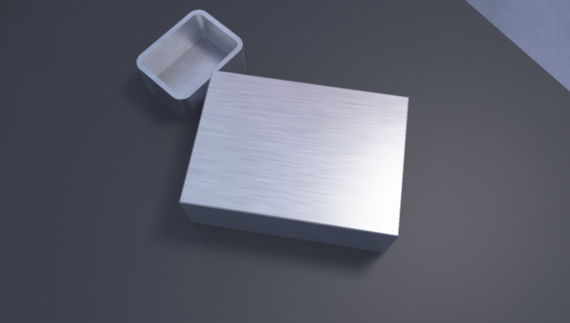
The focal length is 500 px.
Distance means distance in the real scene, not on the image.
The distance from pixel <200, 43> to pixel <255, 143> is 13 centimeters.
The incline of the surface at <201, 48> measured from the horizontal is 0 deg.
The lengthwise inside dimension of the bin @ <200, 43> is 6 centimeters.
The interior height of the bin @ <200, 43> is 3 centimeters.
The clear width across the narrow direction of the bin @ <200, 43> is 5 centimeters.
